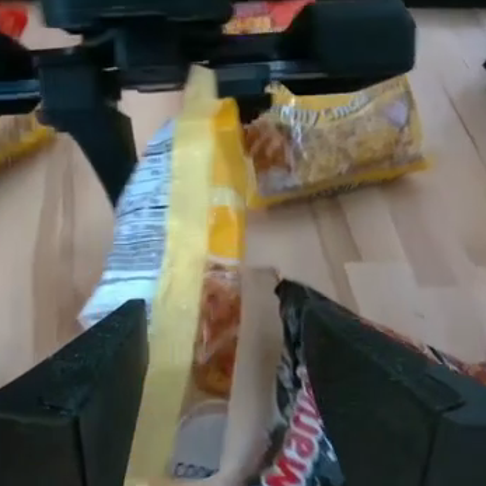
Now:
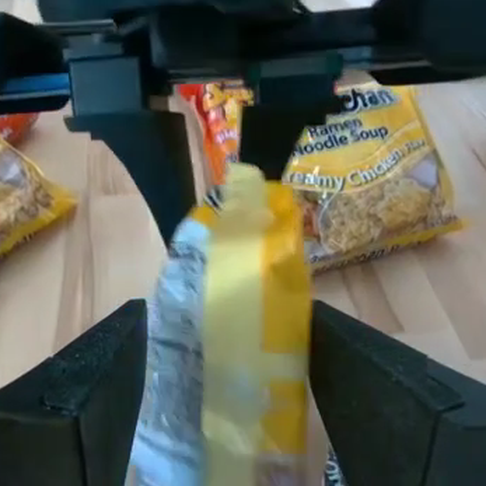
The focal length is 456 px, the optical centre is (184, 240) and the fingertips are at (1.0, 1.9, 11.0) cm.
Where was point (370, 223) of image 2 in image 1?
[339, 157]
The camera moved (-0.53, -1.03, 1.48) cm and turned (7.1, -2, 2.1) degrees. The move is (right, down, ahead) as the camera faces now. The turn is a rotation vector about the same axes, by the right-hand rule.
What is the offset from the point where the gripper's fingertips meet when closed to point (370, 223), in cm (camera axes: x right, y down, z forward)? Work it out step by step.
In image 1: (339, 157)
Lens distortion: small
Without the rotation = (339, 157) rotated by (-7.1, 2, -2.1) degrees = (352, 208)
Shift in x = 352 - 370 = -18 px
Pixels from centre = 352 - 184 = 168 px
Depth = (focal length · move right - pixels from centre · move ahead) / shift = (456 · (-0.53) - 168 · 1.48) / (-18) = (-241.68 - 248.64) / (-18) = -490.32 / (-18) = 27.2 cm
Right of the camera = (x - centre x) · depth / focal length = (370 - 184) · 27.2 / 456 = 11.1 cm
Down from the camera = (y - centre y) · depth / focal length = (223 - 240) · 27.2 / 456 = -1.0 cm
Offset = (right, down, depth) - fingertips = (11.1, -1.0, 27.2) - (1.0, 1.9, 11.0) = (10.1, -2.9, 16.2) cm
Is that point where the fingertips would close? no
